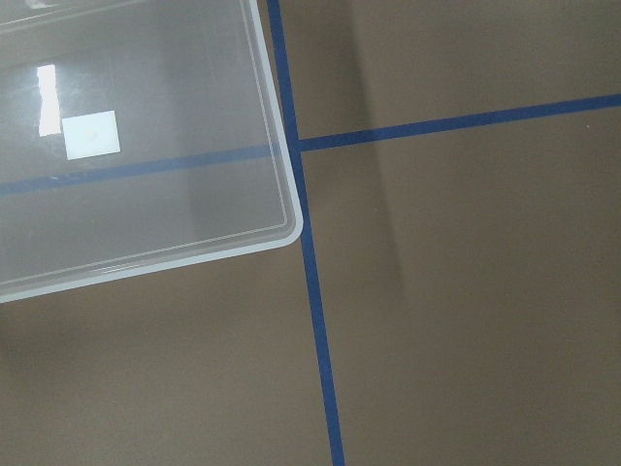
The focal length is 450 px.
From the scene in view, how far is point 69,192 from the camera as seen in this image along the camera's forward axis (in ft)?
1.217

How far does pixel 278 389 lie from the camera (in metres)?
0.369

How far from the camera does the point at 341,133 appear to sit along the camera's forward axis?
1.207 ft

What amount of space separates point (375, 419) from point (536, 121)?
0.898 feet

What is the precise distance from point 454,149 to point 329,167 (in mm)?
102

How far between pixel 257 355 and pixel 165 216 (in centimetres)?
13.7

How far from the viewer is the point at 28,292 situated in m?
0.280

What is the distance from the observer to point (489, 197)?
0.364 meters

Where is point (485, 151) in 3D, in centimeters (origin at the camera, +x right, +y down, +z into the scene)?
(14.1, -6.8, 36.5)

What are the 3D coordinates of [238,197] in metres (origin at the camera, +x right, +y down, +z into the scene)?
(-0.060, -0.031, 0.369)

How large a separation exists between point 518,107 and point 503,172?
5.4 centimetres

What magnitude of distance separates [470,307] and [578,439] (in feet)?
0.453

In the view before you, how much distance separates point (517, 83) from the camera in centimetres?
36.4

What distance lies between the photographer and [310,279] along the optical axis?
368mm

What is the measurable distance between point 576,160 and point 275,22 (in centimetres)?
26.9

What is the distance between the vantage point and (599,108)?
362 millimetres

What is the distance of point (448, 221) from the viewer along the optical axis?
36.5 cm

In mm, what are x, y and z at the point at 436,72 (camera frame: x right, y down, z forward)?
(101, -132, 366)
